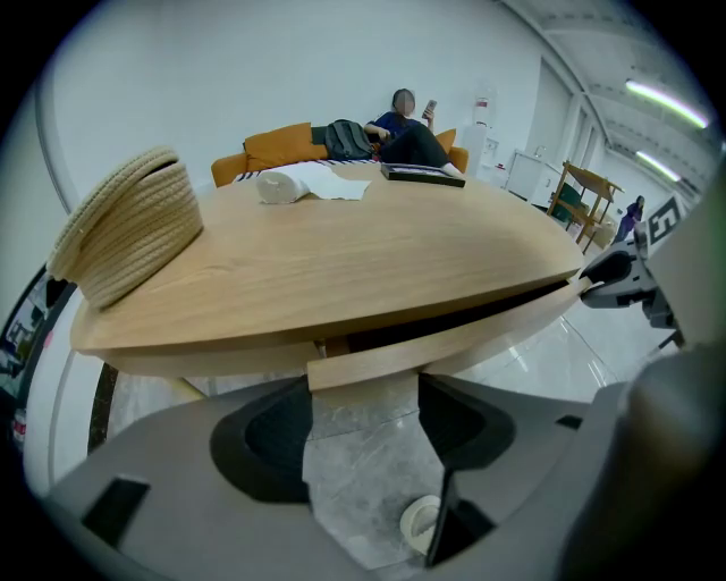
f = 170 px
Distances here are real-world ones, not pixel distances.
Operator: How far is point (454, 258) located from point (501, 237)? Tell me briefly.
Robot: I get 8.9 cm.
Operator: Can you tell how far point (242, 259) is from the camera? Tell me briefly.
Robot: Around 11.2 cm.
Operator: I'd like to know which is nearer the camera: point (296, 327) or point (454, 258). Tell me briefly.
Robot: Closer: point (296, 327)
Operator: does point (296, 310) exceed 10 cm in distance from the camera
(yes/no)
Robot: No.
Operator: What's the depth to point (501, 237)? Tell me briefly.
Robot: I'd say 14.5 cm.
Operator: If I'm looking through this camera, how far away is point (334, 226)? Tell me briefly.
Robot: Maybe 14.3 cm.
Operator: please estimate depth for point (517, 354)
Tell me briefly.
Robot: Roughly 49.5 cm.
